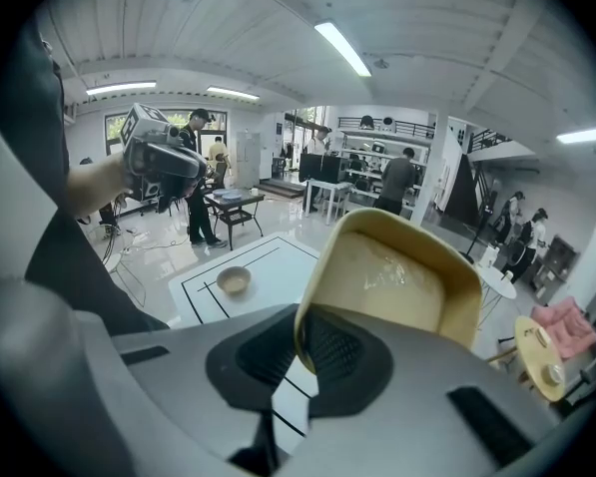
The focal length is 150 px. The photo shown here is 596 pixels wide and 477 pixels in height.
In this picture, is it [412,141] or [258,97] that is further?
[258,97]

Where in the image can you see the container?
(398,276)

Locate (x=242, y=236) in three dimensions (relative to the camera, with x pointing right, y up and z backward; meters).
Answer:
(-0.891, 0.035, -2.320)

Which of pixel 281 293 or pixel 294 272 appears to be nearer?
pixel 281 293

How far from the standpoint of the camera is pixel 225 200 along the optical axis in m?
1.724

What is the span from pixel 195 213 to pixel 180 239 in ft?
2.686

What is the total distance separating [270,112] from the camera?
4065mm

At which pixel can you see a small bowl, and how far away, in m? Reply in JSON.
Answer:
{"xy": [233, 278], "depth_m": 0.516}

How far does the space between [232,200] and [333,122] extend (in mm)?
8082

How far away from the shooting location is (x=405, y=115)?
4732 millimetres

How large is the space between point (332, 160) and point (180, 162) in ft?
8.753

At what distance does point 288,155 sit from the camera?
5864 millimetres

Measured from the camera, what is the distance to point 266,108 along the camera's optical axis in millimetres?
4034

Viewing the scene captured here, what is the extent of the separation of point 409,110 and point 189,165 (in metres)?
8.918

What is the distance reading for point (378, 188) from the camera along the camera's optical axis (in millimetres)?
2744

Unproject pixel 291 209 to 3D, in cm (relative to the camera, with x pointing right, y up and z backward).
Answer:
(-16.5, 68.5, -343.9)

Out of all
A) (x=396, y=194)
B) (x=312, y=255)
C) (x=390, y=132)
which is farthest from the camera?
(x=390, y=132)

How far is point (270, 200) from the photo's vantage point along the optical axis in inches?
154.11

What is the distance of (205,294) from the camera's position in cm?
45.7
